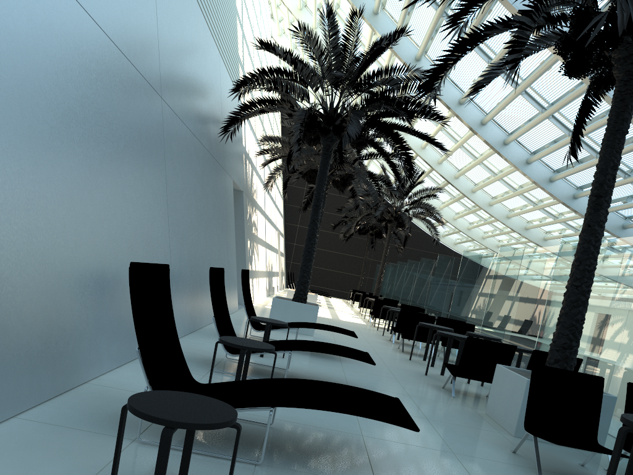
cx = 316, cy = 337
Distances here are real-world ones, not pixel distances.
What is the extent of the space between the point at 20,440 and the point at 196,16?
9.05 meters

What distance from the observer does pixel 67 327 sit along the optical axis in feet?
14.3

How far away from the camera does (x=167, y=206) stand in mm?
7378

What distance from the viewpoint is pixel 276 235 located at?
28.0 m

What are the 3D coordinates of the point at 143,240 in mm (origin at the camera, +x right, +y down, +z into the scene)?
(-2028, -1133, 6304)

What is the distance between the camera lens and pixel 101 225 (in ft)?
16.6

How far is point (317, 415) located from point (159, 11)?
595cm

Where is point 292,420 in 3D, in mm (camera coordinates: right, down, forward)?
(-210, 733, 4763)

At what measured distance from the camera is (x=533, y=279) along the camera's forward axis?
34.3 ft

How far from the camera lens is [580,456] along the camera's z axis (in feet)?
18.3

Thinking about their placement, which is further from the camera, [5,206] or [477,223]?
[477,223]

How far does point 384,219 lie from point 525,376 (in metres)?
19.9

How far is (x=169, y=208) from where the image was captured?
7502 mm

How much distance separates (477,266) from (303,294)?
5084 mm

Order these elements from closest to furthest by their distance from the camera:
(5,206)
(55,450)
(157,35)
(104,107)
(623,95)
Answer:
(55,450) → (5,206) → (104,107) → (623,95) → (157,35)

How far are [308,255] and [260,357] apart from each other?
15.2 ft

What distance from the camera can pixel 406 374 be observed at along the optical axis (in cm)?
876

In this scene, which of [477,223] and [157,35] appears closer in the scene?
[157,35]

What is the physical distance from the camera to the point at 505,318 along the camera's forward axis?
37.4 feet

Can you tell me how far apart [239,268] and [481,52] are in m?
8.67

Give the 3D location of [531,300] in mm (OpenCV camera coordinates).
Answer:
(4132, -720, 10337)

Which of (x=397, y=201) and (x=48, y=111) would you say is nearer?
(x=48, y=111)

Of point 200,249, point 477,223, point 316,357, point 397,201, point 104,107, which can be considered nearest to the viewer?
point 104,107
